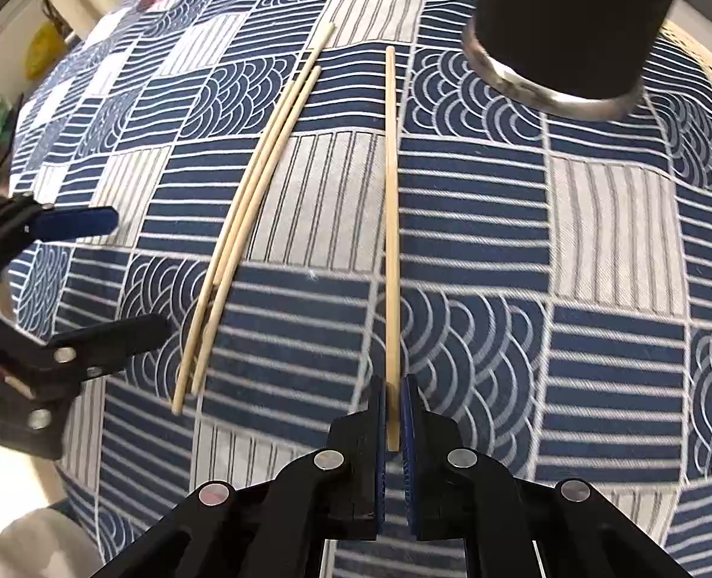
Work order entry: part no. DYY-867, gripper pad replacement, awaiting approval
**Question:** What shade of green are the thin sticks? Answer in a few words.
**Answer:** Not green; they're light tan.

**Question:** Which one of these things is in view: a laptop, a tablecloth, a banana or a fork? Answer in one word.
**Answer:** Tablecloth

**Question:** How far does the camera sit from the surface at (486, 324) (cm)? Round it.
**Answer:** 14 centimetres.

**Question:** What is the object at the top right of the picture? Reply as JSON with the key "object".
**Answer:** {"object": "black cylinder with a silvery bottom rim"}

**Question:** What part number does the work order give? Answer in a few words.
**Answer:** DYY-867

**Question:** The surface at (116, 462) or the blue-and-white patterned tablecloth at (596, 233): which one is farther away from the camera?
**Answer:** The surface at (116, 462).

